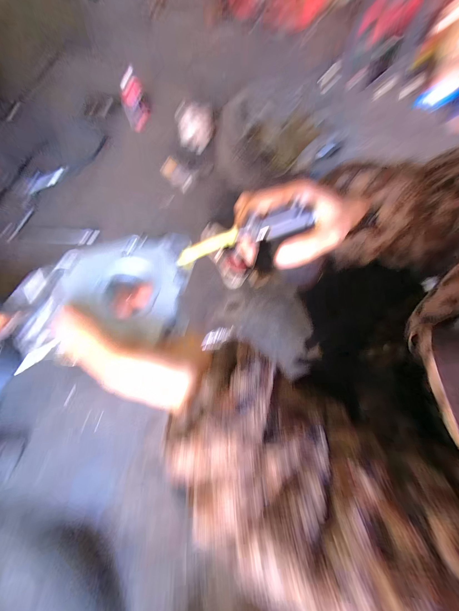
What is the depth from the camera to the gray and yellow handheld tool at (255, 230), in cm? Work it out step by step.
Edges: (179, 255), (313, 212)
Real size across the view: about 14.1 cm
Size in the image = sqrt((313 - 179)^2 + (255 - 212)^2) = 141 px
Focal length: about 200 px
Depth = focal length * real size / size in the image = 200 * 14.1 / 141 = 20.0 cm
